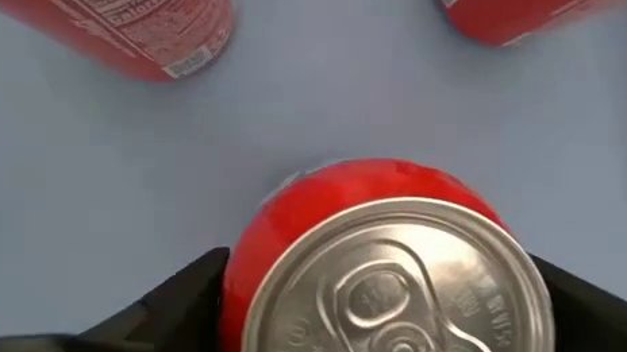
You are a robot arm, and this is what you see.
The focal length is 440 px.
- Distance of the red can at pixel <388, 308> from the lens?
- 6.8 cm
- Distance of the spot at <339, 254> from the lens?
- 6.7 cm
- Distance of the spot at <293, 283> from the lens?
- 6.7 cm
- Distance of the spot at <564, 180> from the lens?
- 18.1 cm
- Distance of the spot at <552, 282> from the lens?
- 8.3 cm
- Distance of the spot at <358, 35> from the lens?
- 17.4 cm
